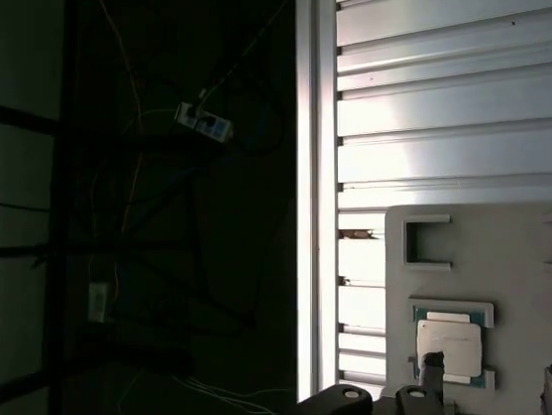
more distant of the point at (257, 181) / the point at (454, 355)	The point at (257, 181).
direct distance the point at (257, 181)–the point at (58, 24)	1.07 meters.
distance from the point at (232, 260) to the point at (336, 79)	1.04 meters.
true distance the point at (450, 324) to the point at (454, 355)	0.02 meters.
